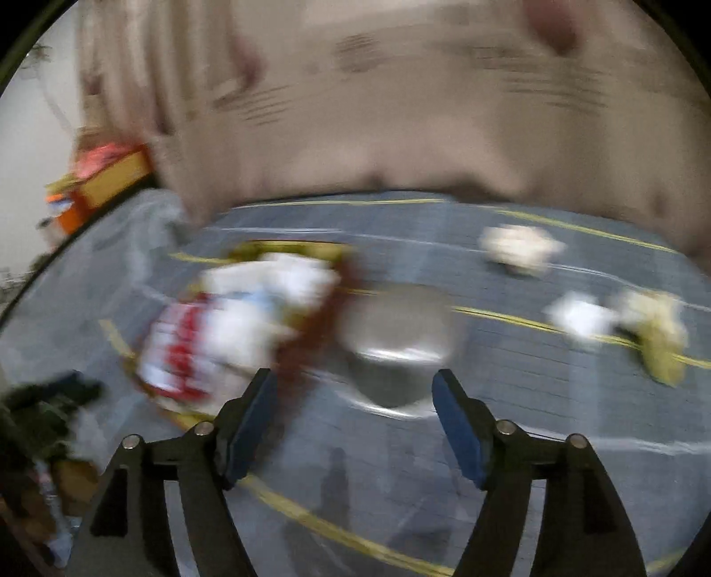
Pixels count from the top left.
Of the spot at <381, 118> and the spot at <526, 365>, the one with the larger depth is the spot at <381, 118>.
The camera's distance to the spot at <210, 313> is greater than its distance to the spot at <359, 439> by 5.4 centimeters.
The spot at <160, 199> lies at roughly 75.3 centimeters from the camera.
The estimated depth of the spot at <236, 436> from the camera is 6.9 centimeters.
